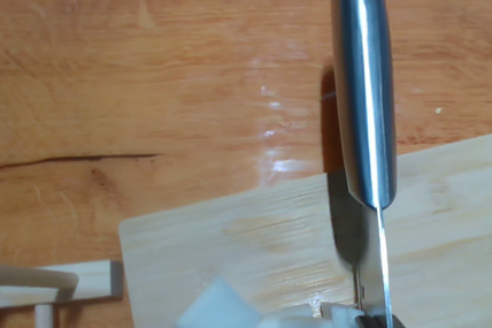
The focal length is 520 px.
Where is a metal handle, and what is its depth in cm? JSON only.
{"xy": [362, 46], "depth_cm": 18.4}
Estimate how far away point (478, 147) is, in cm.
28.7
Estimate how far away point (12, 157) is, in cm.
30.9
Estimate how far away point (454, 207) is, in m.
0.282
